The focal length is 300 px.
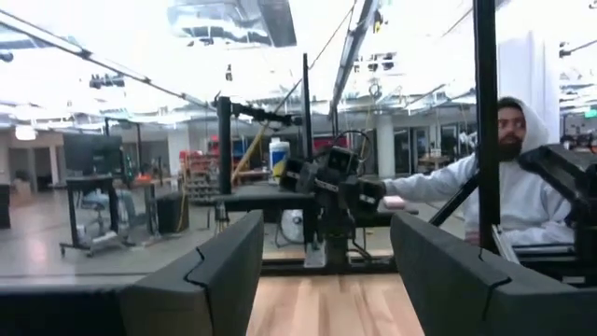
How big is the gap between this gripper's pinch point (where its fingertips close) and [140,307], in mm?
78

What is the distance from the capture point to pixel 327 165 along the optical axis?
0.611 meters

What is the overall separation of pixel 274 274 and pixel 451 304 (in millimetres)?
665

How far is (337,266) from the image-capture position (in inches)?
26.74

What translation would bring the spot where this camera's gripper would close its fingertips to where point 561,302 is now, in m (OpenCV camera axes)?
(0.029, 0.001, -0.065)

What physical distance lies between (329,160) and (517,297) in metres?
0.561

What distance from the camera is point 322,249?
716mm

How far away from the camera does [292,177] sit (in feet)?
2.127

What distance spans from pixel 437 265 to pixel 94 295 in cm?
7.2

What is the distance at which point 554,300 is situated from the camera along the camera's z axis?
0.150 ft

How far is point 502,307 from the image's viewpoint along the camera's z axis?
0.182ft

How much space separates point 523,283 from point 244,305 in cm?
6.6

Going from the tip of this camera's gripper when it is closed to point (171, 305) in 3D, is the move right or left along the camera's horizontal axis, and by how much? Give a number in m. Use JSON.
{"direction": "left", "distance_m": 0.029}

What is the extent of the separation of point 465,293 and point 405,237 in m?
0.029

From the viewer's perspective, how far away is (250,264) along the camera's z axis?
8.5cm

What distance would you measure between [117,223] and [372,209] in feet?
10.756

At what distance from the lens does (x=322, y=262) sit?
0.691 meters

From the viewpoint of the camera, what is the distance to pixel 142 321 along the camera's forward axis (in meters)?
0.038

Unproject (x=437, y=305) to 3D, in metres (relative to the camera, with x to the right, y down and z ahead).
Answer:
(0.035, 0.034, 0.076)

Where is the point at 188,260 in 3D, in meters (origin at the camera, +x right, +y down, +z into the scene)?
(-0.025, 0.020, 0.068)

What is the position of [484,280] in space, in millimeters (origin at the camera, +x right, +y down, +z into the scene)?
(37, 22, 60)
